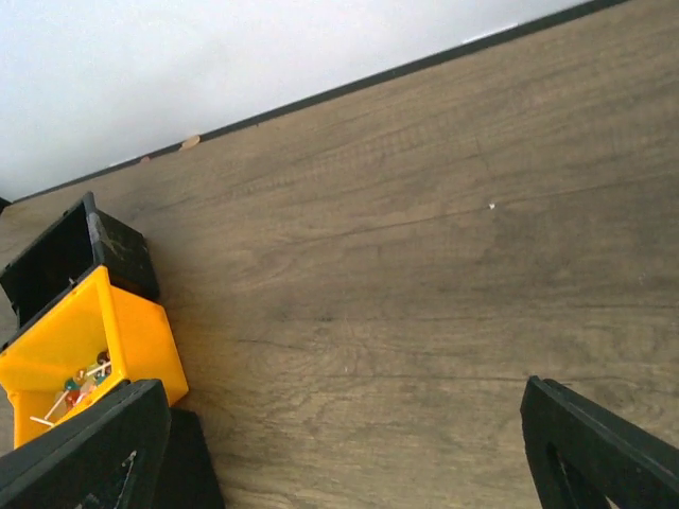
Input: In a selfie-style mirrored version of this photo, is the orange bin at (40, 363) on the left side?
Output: no
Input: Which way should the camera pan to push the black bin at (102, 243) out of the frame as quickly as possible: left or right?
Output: right
